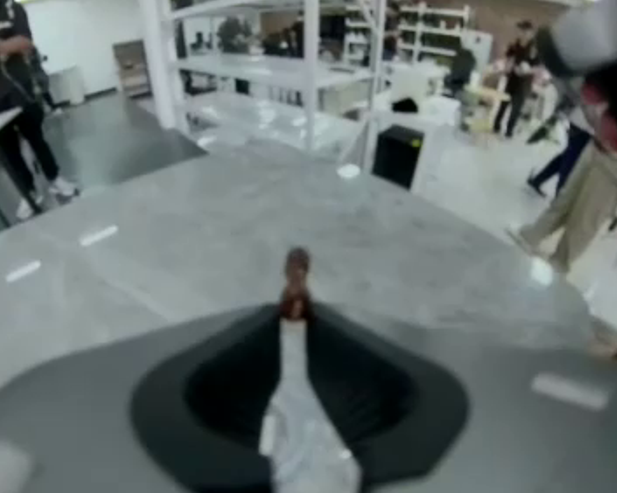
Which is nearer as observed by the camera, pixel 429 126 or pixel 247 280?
pixel 247 280

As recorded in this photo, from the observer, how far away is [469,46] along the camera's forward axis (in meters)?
3.706

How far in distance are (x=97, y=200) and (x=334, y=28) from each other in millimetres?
7266

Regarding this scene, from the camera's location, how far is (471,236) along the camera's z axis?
1.074 ft

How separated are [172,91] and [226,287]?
273.9 centimetres

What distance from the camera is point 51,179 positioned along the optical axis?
1.406 m

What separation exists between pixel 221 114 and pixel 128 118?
2083 mm

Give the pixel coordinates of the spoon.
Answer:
(294,275)

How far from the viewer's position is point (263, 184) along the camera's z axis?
39.8 centimetres

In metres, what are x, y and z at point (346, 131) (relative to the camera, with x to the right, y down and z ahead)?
(0.260, -0.728, 1.576)

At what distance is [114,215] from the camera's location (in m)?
0.329

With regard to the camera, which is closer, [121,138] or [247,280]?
[247,280]

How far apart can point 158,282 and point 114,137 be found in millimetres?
3153

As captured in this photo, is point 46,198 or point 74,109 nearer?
point 46,198

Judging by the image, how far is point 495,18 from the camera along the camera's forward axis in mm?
3245

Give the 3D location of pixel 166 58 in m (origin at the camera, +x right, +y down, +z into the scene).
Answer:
(-1.378, -1.745, 1.878)

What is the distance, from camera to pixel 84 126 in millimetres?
2622

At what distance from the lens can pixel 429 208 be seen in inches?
14.46
